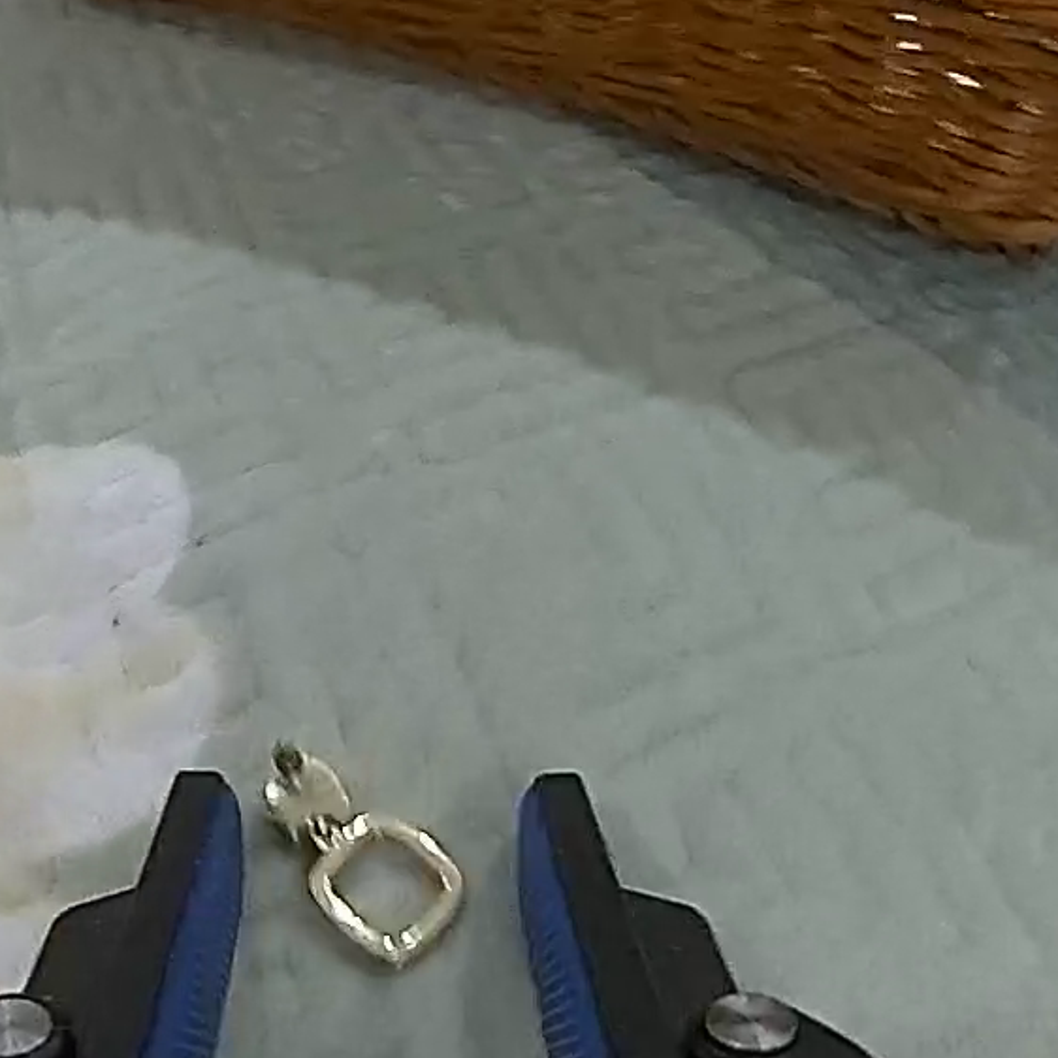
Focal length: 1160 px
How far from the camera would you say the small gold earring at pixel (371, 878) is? ~12.0cm.
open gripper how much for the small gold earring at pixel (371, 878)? ~1.2cm.
